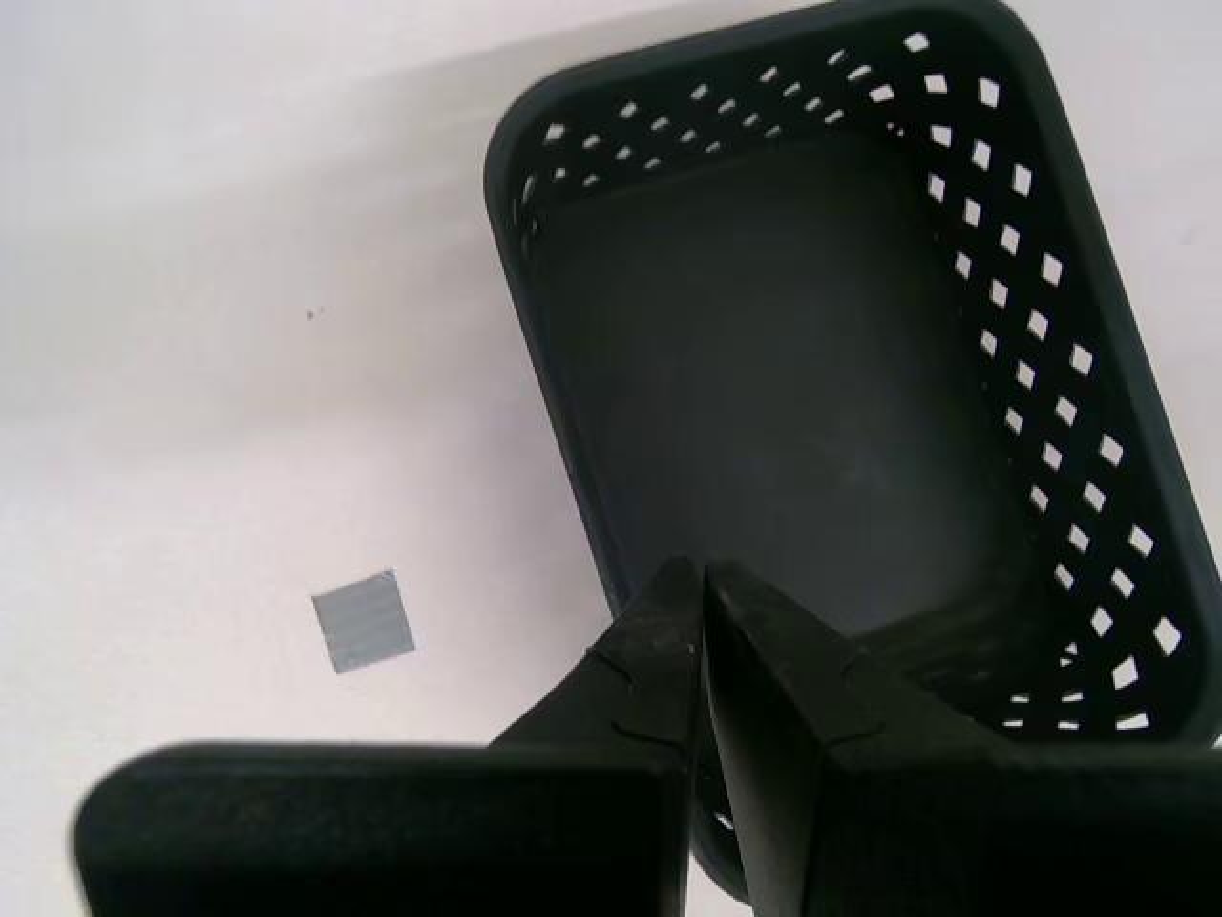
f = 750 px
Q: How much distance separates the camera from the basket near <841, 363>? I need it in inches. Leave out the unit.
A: 8.8
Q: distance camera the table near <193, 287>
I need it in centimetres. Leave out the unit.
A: 21.0
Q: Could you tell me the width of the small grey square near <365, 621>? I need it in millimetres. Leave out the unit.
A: 25
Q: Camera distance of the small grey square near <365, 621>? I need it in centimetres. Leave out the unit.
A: 21.0
